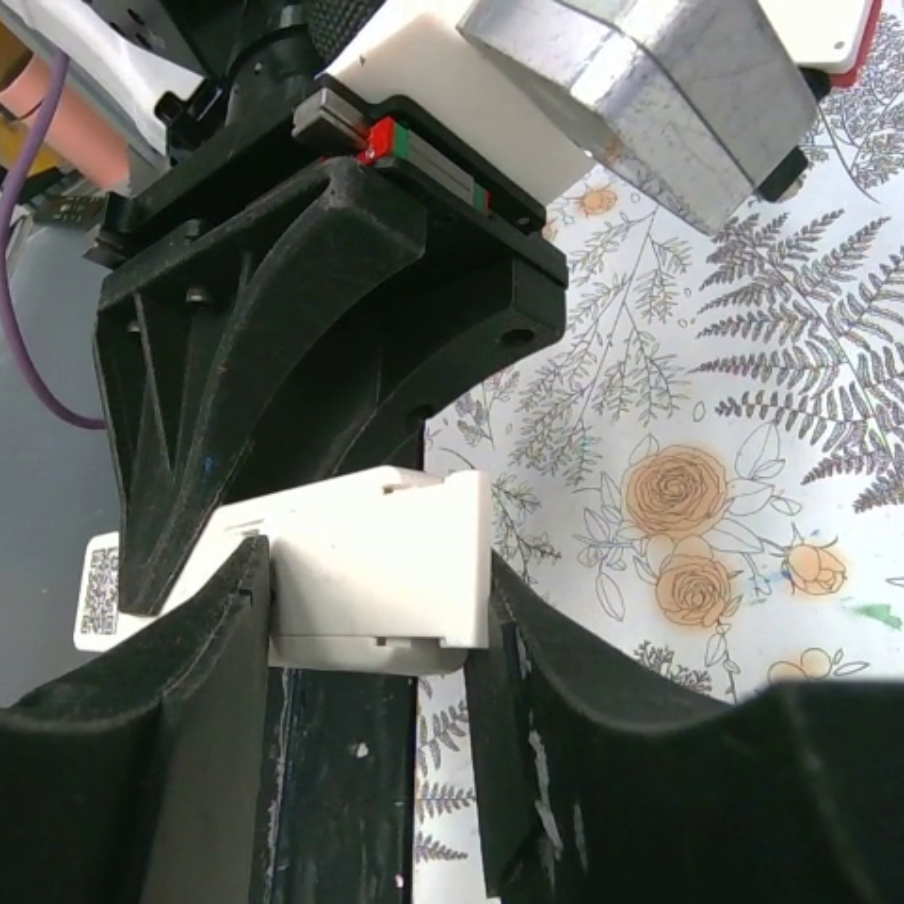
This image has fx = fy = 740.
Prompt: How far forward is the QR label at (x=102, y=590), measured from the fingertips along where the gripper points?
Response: 0.9in

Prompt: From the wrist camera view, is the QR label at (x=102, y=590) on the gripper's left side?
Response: yes

